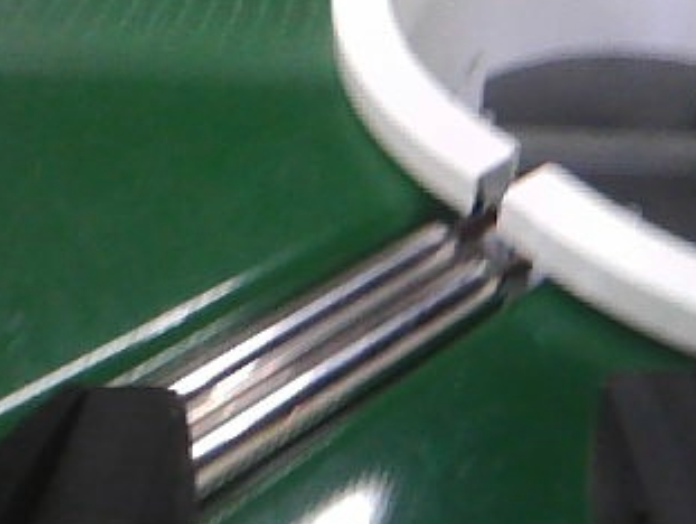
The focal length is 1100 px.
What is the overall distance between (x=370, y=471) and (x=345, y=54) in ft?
1.053

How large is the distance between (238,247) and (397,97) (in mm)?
143

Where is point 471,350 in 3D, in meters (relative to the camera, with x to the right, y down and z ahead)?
(0.066, 0.047, 0.598)

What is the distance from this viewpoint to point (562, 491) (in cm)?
53.5

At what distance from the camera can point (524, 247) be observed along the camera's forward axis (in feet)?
2.055

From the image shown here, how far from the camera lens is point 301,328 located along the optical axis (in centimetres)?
61.5

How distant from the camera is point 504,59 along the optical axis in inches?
40.08

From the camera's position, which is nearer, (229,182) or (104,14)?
(229,182)

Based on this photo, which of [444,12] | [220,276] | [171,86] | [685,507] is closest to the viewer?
[685,507]

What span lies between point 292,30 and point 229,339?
29.8 cm

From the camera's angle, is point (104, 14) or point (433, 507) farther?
point (104, 14)

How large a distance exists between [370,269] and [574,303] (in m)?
0.118

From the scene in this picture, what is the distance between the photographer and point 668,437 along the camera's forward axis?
0.108 metres

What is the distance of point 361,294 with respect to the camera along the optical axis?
24.95 inches

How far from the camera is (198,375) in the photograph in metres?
0.589

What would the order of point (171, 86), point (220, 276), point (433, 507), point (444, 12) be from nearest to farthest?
point (433, 507) → point (220, 276) → point (171, 86) → point (444, 12)

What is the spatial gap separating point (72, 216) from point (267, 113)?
0.495ft

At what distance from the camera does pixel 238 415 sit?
56.8 centimetres

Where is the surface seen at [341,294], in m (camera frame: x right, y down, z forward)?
(-0.004, 0.018, 0.632)

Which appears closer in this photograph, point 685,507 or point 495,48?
point 685,507

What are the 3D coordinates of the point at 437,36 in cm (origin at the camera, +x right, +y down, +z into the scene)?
(7.7, -19.3, 93.7)

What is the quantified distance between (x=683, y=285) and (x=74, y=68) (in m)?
0.446

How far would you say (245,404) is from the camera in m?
0.573
